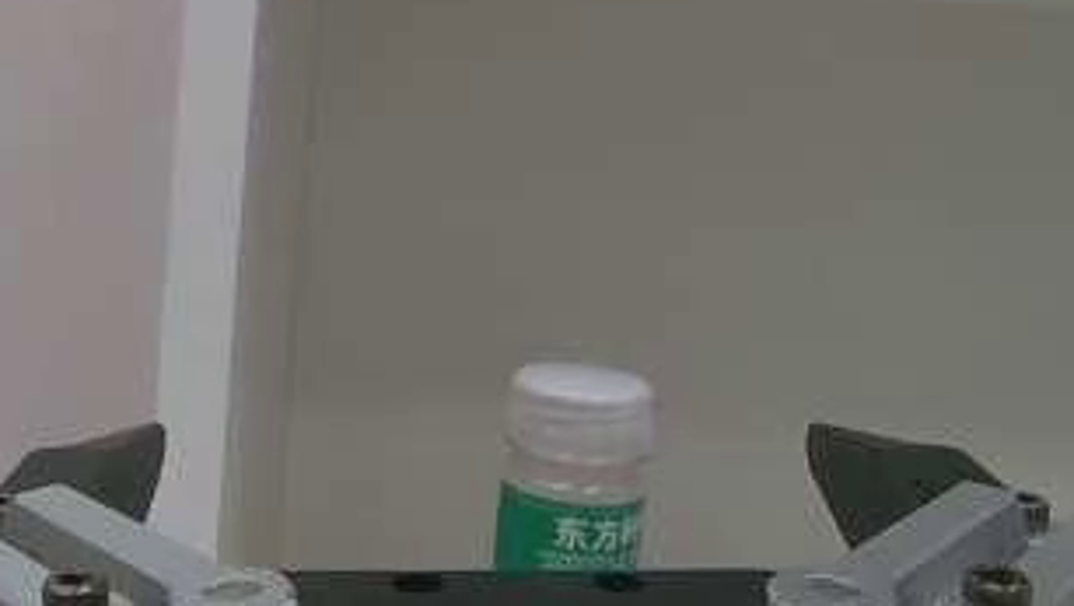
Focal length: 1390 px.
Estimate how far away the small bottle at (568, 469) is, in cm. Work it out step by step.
True size ≈ 3.6 cm
Edge pixels: (506, 463), (642, 477)
Size in pixels = √((642 − 506)² + (477 − 463)²) = 137 px
Depth = focal length × true size / size in pixels = 1390 × 3.6 / 137 = 36.5 cm
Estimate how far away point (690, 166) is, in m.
0.58
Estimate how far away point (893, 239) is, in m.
0.58
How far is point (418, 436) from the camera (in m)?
0.59
